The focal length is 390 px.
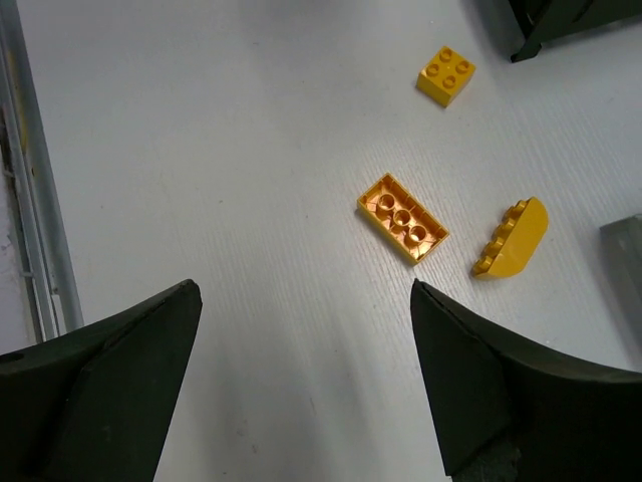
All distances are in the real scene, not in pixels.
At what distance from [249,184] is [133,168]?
0.336 feet

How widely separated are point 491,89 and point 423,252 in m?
0.150

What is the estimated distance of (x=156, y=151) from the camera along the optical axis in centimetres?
33.3

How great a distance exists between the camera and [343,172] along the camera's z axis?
31.6cm

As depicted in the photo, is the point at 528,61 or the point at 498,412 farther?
the point at 528,61

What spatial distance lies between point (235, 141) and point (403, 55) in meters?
0.159

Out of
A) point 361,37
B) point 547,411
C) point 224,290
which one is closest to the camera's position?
point 547,411

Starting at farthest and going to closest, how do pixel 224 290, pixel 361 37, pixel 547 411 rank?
pixel 361 37 → pixel 224 290 → pixel 547 411

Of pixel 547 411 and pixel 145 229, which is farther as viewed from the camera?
pixel 145 229

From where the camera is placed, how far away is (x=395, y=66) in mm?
328

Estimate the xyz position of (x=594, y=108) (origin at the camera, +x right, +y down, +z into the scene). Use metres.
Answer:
(0.217, -0.109, 0.308)

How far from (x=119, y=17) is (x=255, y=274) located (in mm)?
275

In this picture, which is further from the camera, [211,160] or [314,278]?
[211,160]

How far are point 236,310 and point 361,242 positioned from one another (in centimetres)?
11.0

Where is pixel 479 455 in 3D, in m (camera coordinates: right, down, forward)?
(0.035, 0.046, 0.086)

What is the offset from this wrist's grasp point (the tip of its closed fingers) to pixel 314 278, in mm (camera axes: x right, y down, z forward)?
(1, 8, 154)

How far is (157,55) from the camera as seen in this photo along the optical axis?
34.9 cm

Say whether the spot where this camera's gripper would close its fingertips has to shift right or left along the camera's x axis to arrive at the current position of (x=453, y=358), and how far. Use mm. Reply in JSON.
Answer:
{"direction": "right", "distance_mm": 41}

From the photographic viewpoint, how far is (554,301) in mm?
286

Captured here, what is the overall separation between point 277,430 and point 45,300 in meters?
0.217

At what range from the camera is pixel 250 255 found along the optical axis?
31.1cm

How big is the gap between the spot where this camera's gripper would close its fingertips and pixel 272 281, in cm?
16.0

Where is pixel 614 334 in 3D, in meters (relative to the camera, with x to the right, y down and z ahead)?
(0.210, 0.063, 0.279)

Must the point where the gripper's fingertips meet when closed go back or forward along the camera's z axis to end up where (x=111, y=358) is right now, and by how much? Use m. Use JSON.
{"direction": "back", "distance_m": 0.062}

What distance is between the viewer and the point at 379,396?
0.935 ft

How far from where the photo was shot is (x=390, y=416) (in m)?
0.282

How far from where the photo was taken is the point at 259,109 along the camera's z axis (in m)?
0.332
